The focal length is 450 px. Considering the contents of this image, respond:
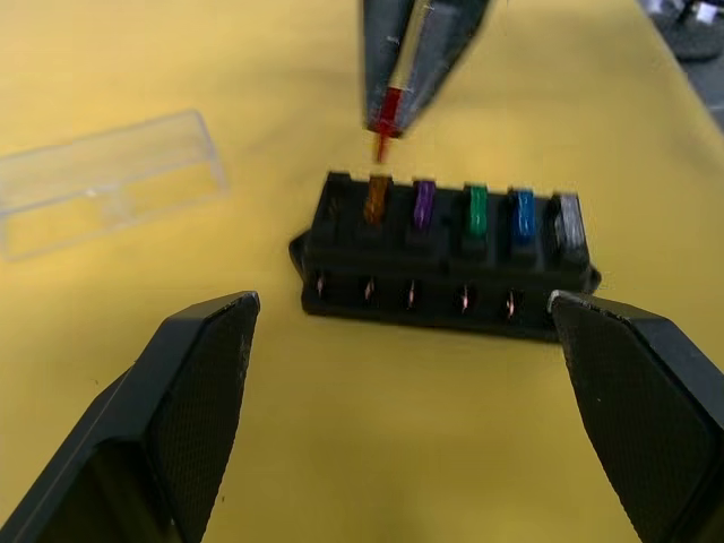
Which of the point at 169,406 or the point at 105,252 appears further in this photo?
the point at 105,252

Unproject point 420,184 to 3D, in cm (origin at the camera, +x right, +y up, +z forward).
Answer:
(2.0, 2.9, 15.2)

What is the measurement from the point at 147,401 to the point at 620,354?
7.5cm

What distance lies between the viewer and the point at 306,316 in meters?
0.160

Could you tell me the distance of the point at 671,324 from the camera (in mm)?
73

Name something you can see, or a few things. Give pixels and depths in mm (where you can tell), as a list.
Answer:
- clear cover [108,181]
- blue fuse [522,213]: 147 mm
- amber fuse [376,197]: 148 mm
- whitish fuse [570,223]: 146 mm
- violet fuse [424,204]: 147 mm
- green fuse [477,210]: 147 mm

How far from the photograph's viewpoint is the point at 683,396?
61 millimetres

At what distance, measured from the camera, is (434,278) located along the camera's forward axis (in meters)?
0.146

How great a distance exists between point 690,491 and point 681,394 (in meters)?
0.013

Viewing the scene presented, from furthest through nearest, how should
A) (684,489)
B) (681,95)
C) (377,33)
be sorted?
(681,95) > (377,33) > (684,489)

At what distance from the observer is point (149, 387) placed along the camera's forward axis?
6.2cm

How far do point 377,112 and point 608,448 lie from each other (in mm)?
96

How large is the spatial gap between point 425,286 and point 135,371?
0.338 feet

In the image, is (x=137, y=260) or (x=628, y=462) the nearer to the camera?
(x=628, y=462)

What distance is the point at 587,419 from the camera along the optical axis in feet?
0.284

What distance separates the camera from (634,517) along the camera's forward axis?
72mm

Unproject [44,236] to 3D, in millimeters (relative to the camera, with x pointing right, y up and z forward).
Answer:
(-128, 14, 178)

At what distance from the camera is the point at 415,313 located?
0.508 ft
